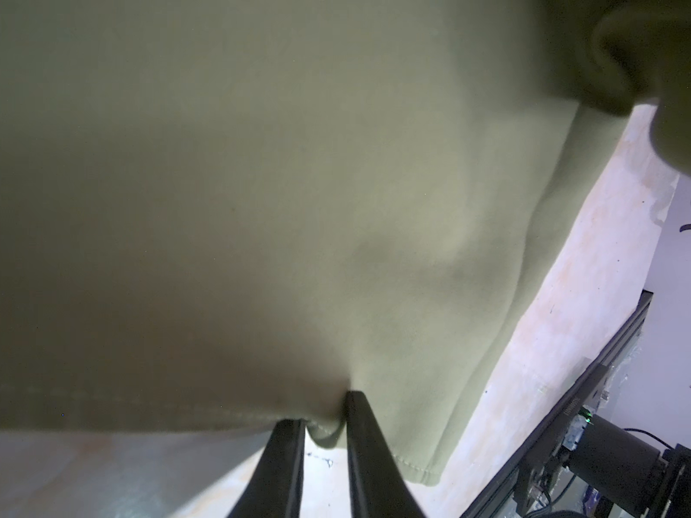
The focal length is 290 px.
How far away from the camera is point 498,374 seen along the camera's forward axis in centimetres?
20.2

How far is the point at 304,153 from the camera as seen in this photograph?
0.224 ft

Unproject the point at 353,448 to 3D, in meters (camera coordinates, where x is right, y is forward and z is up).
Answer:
(0.002, 0.076, -0.045)

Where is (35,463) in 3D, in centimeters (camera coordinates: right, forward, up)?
(-6.5, 5.7, -4.0)

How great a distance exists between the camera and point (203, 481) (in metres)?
0.084

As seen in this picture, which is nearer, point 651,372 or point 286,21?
point 286,21

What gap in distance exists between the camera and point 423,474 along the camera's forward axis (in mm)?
169

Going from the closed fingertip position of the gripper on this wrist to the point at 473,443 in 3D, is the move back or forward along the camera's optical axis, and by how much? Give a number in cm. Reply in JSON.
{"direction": "forward", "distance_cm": 11.3}

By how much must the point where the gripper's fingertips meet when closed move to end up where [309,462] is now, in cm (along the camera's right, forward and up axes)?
(-0.6, 1.5, -2.4)

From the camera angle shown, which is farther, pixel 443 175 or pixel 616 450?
pixel 616 450

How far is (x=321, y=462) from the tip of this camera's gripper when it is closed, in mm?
33

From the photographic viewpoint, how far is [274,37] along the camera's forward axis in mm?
58

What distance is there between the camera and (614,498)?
0.965 ft

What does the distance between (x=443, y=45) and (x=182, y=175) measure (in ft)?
0.245

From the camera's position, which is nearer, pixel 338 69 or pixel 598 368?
pixel 338 69

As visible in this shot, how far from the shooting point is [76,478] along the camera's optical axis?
0.207ft

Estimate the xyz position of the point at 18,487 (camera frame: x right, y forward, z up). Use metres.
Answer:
(-0.068, 0.057, -0.045)

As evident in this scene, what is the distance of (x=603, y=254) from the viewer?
28.1 centimetres

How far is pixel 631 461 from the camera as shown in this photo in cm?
29.6

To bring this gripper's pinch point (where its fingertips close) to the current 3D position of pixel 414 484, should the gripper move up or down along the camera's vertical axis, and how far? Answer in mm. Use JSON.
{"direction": "down", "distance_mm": 71}

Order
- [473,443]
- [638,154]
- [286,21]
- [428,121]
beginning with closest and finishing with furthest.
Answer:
[286,21] → [428,121] → [473,443] → [638,154]

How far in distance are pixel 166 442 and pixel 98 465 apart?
1.4 centimetres

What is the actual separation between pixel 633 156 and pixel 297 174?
31.8cm

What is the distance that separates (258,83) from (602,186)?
0.268 metres

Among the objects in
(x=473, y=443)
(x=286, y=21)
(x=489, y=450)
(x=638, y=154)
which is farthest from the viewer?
(x=638, y=154)

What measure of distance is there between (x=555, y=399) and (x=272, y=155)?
1.215 ft

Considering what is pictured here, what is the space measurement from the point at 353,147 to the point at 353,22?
26 millimetres
